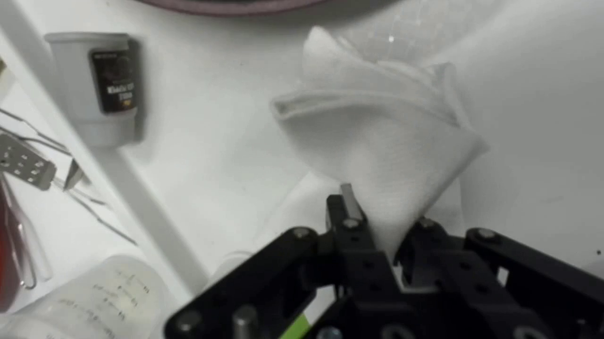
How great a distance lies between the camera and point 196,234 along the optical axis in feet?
0.864

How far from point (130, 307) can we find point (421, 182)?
0.710 feet

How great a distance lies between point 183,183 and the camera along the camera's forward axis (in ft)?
0.834

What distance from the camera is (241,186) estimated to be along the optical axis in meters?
0.246

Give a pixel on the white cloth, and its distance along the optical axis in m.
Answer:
(377, 131), 0.142 m

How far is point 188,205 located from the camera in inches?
10.15

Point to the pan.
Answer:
[236,9]

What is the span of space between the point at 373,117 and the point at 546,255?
0.247 ft

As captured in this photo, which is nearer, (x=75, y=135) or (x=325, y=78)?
(x=325, y=78)

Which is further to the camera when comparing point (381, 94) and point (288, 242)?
point (381, 94)

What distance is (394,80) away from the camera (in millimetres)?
145

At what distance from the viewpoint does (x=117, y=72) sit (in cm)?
21.6

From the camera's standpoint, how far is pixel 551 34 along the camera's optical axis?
181mm

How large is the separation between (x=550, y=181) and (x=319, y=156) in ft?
0.459

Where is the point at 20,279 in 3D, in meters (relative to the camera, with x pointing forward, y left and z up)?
(0.313, 0.254, -0.100)

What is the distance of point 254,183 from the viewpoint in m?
0.244

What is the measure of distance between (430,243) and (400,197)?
2.2 centimetres

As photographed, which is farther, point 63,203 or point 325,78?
point 63,203

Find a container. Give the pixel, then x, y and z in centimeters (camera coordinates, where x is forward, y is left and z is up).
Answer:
(94, 89), at (21.0, 12.5, 4.8)

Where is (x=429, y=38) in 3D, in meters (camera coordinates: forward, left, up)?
(0.195, -0.072, 0.074)
